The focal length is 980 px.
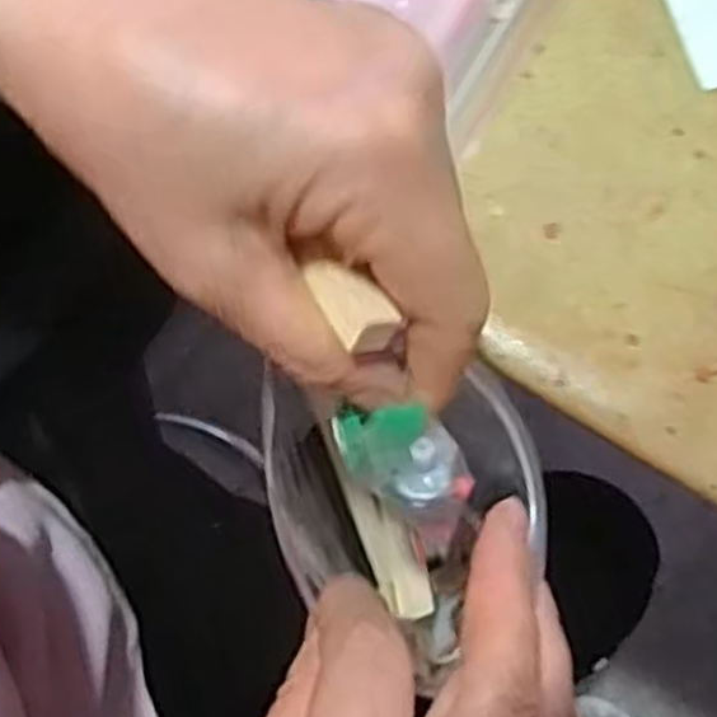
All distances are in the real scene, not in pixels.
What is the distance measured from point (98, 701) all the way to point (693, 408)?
25.7cm

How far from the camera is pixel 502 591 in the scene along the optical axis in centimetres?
24.3

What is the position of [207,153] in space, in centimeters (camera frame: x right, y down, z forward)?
(-3.0, -4.1, 19.4)

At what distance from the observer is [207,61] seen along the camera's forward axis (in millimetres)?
199

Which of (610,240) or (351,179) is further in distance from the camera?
(610,240)

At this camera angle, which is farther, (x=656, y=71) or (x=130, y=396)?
(x=130, y=396)

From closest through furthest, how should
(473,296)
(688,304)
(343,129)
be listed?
(343,129), (473,296), (688,304)

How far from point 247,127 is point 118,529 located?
34.3cm

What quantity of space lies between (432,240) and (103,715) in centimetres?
28.1

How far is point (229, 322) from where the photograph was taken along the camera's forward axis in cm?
21.9

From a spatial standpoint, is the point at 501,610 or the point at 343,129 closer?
the point at 343,129

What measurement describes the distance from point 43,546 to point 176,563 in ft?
0.309

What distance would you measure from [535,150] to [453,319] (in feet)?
0.377

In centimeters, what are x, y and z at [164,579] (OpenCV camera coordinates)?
(-9.2, 10.5, 49.1)

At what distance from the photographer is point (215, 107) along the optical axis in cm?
19.5

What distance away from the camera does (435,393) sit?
0.767ft

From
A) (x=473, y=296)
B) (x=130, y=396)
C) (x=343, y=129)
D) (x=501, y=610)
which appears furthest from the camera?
(x=130, y=396)

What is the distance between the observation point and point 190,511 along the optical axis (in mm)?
502

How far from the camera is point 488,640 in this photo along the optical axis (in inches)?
9.25

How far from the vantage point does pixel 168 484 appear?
505mm

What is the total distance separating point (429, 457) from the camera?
243 mm

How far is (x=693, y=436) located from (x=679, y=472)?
0.011 metres

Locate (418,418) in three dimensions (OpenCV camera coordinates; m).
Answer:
(0.015, 0.014, 0.236)
